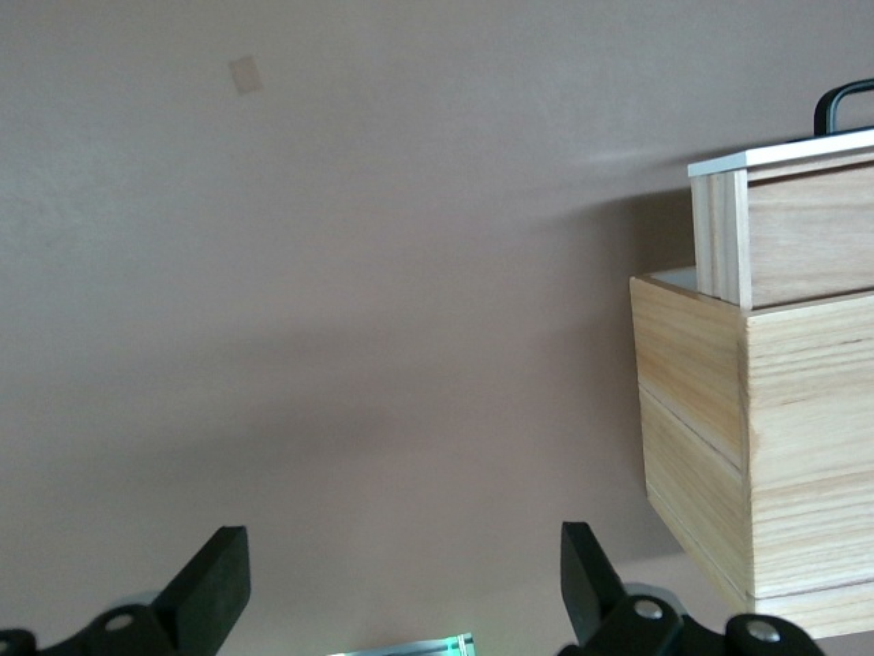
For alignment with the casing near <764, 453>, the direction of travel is right.
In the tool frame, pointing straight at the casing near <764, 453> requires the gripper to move down.
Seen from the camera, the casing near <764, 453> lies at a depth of 34.6 cm.
